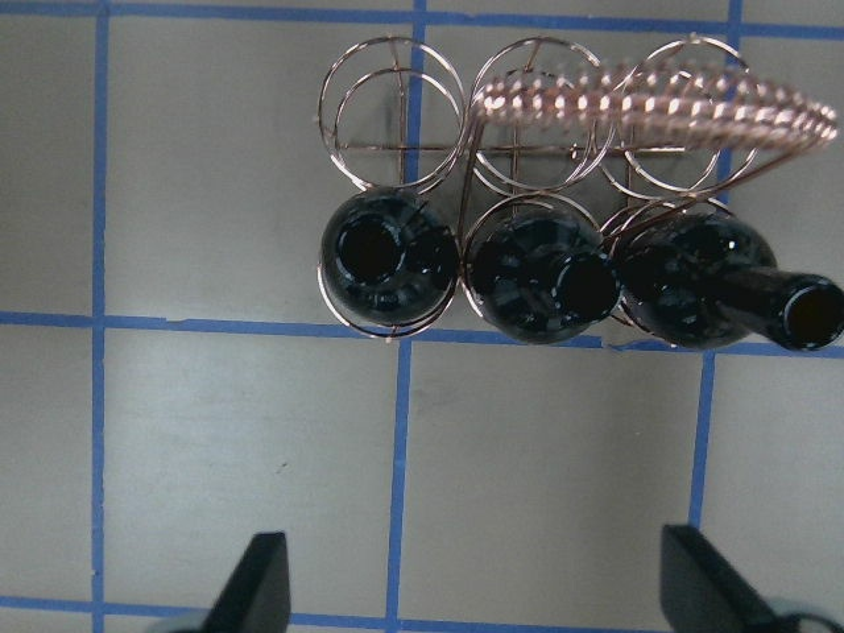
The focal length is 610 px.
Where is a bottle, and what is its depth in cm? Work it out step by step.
Position in the image: (704, 284)
Endpoints: (727, 343), (729, 215)
Size in the image = √((729 - 727)² + (343 - 215)²) = 128 px
Actual size ≈ 6.6 cm
Distance from the camera = focal length × actual size / size in the image = 610 × 6.6 / 128 = 31.5 cm
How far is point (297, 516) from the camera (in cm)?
49.2
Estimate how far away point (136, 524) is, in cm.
49.5
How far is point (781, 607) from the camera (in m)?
0.489
